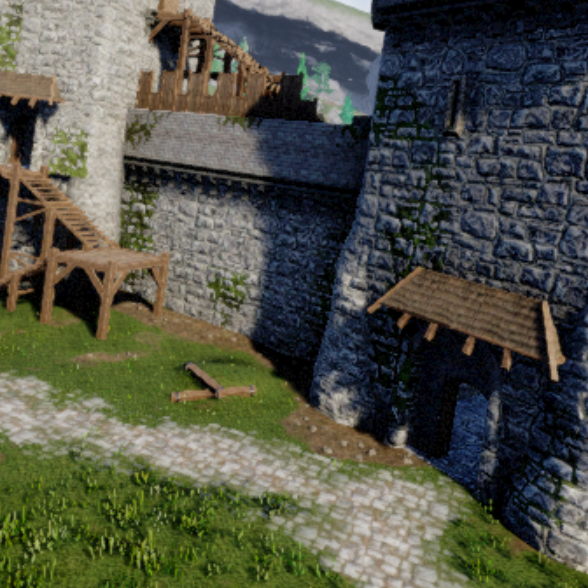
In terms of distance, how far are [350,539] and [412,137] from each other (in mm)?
11713

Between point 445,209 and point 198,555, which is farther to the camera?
point 445,209

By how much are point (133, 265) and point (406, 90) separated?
45.6ft

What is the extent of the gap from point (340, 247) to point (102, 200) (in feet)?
43.1

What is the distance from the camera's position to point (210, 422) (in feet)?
62.1

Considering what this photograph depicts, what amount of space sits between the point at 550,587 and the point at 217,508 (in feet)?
25.2

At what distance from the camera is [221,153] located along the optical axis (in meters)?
25.9

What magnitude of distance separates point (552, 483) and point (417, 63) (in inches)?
505

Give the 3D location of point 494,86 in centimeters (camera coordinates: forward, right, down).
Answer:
(1544, 592, -612)

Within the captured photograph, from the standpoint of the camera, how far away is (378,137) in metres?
19.0

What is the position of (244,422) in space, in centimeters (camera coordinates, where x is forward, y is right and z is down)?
(1924, -156, 399)

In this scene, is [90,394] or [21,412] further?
[90,394]

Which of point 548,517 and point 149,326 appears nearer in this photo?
point 548,517

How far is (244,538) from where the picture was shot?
13.7m

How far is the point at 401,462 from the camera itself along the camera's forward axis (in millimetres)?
17936

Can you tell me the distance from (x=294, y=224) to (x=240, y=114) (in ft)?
20.4

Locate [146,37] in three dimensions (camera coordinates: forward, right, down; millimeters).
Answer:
(29392, -8151, -14169)

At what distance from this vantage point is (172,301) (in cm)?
2933

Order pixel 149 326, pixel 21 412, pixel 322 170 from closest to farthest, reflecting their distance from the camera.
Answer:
pixel 21 412, pixel 322 170, pixel 149 326

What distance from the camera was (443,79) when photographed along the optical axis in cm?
1677

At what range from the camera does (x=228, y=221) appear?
1051 inches

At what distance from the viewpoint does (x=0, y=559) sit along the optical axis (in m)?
12.1

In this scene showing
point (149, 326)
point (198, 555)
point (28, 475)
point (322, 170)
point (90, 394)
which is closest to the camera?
point (198, 555)
